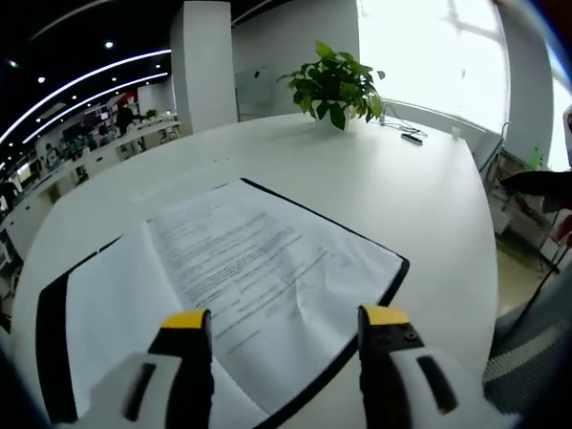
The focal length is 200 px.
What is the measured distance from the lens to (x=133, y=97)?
4016mm

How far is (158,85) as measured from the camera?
4.52 metres

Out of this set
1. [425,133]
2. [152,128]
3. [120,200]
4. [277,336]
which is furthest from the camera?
[152,128]

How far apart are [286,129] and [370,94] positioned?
373 mm

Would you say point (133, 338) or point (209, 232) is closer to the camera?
point (133, 338)

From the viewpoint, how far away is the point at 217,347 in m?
0.12

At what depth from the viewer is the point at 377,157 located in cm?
47.6

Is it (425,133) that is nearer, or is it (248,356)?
(248,356)

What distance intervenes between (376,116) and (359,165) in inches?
18.52

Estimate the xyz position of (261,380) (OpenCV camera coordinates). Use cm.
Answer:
(-1.6, 11.0, 9.9)

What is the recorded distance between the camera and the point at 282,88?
2.59 meters

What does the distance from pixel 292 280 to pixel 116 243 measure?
0.886 feet

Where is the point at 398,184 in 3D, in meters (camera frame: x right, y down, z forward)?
(0.219, -0.058, 0.345)

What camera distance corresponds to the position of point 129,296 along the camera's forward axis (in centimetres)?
15.0

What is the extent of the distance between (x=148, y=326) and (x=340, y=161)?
0.46 m

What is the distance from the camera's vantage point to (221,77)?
224.3cm

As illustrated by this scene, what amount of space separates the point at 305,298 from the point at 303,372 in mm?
62

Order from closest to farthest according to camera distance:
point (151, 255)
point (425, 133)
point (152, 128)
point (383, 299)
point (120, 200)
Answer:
point (383, 299), point (151, 255), point (120, 200), point (425, 133), point (152, 128)

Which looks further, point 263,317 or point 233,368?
point 263,317

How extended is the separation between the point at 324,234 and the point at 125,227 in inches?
12.56

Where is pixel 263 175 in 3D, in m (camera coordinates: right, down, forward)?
(-0.045, -0.077, 0.388)

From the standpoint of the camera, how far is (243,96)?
10.122 ft

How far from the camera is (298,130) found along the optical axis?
747 mm
